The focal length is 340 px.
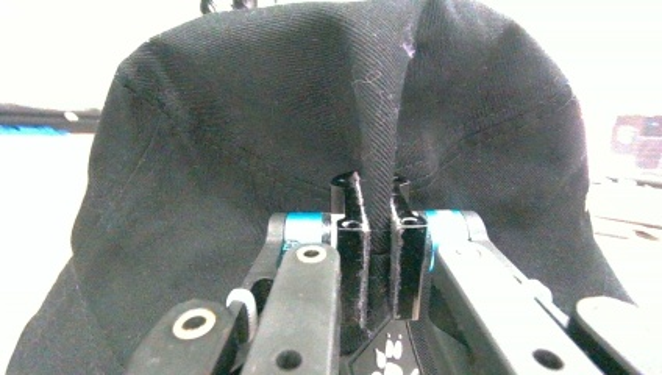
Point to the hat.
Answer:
[234, 141]

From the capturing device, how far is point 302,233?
86mm
